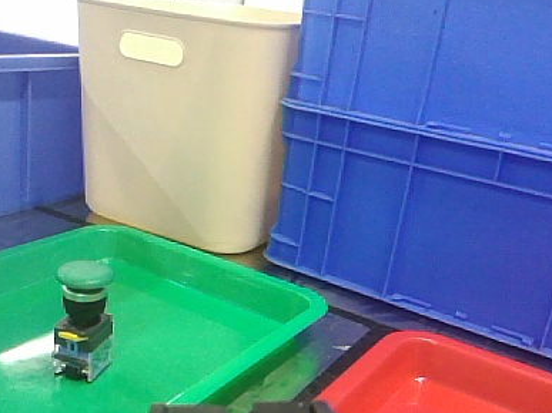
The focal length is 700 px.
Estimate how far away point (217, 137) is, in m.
0.677
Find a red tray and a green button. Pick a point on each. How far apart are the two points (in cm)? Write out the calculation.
Red tray: at (428, 403), depth ≈ 50.4 cm
Green button: at (83, 275), depth ≈ 45.9 cm
Offset across the image ≈ 25.4 cm
Depth offset = 50.4 − 45.9 = 4.5 cm
Total distance = √(offset across the image² + depth offset²) = √(25.4² + 4.5²) = 25.8 cm
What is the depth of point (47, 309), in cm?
57.7
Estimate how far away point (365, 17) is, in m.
0.599
